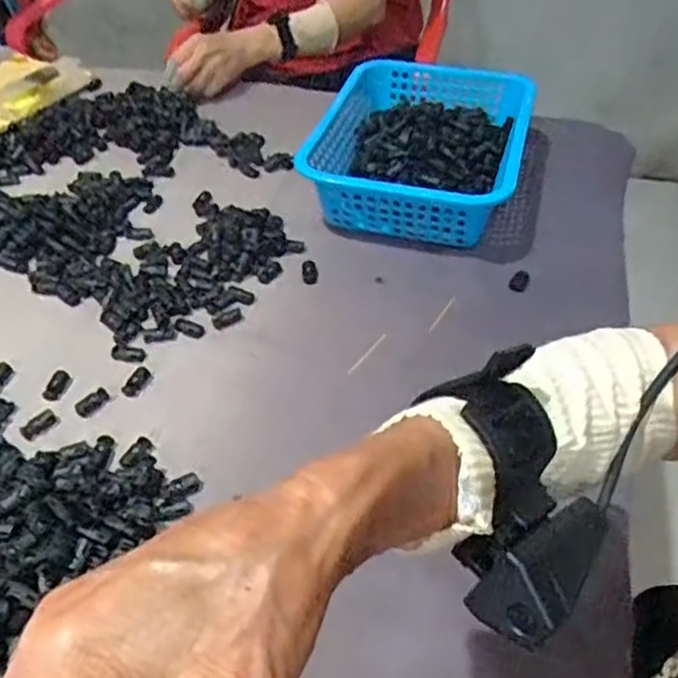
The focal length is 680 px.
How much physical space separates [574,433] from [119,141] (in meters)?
0.767

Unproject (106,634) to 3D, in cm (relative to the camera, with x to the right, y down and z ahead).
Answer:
(-5.6, 7.1, 16.4)

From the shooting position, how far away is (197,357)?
23.72 inches

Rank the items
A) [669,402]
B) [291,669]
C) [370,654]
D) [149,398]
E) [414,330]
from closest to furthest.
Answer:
[291,669]
[669,402]
[370,654]
[149,398]
[414,330]

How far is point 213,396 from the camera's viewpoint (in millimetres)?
574

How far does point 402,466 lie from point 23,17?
1.346 meters

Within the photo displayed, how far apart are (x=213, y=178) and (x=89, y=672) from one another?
2.348 feet

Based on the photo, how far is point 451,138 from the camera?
2.509 ft

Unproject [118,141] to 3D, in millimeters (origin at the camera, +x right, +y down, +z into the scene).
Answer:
(-282, -253, 880)

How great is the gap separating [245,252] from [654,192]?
4.535ft

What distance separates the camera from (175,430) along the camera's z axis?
539mm

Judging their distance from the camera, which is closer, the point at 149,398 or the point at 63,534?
the point at 63,534

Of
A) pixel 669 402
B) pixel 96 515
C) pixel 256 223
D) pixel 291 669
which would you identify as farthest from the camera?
pixel 256 223

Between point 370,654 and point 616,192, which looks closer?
point 370,654

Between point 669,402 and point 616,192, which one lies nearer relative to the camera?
point 669,402

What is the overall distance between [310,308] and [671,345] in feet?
1.243

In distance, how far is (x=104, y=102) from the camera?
93.2 centimetres

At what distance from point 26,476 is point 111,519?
0.247 ft

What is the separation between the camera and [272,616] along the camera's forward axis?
0.171m

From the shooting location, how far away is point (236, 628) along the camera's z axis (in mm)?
167

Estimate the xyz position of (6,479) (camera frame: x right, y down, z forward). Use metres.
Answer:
(-0.239, 0.101, 0.493)

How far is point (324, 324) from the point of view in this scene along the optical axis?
25.12 inches

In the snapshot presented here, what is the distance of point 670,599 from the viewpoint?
48.9cm
